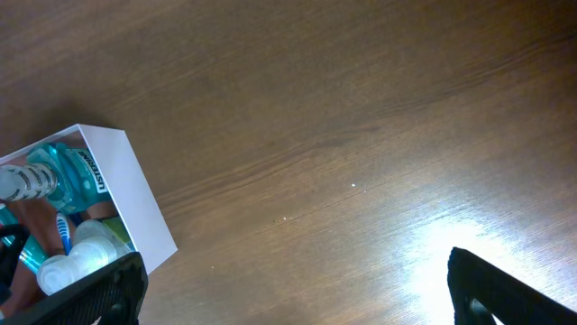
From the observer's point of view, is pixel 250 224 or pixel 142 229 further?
pixel 250 224

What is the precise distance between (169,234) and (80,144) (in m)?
0.164

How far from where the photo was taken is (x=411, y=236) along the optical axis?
0.418 meters

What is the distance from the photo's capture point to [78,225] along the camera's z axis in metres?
0.341

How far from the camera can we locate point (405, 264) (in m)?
0.419

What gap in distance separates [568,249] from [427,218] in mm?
204

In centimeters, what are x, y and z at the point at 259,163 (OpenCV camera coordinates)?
(-3.8, 0.3, 42.0)

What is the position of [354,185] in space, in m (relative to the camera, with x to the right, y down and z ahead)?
(0.098, 0.034, 0.418)

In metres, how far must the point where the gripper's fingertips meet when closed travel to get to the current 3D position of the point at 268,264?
0.348

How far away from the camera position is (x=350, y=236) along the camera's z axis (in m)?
0.420

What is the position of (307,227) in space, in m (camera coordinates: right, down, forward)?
(0.032, 0.094, 0.421)

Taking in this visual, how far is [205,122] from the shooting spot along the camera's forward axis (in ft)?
1.378

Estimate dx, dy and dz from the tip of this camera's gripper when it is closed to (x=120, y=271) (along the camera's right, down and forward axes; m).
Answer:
(-0.046, -0.004, -0.013)

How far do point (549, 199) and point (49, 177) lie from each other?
61.6 centimetres

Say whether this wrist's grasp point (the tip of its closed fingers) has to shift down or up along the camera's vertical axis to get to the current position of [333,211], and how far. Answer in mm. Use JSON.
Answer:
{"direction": "down", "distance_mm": 37}

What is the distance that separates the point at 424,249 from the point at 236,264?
27.1 cm

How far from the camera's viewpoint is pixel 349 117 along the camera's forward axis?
1.364 feet

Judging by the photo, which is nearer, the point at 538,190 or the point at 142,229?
the point at 142,229

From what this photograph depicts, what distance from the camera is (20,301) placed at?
37.7 cm

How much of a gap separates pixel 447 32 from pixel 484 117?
13.2 centimetres

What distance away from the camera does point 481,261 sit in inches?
3.16

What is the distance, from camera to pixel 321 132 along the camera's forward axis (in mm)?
417

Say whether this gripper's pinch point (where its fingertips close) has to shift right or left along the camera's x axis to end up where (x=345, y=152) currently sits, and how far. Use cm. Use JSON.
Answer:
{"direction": "right", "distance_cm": 8.6}

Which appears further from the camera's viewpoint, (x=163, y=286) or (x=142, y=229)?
(x=163, y=286)

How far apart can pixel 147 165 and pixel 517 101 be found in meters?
0.538
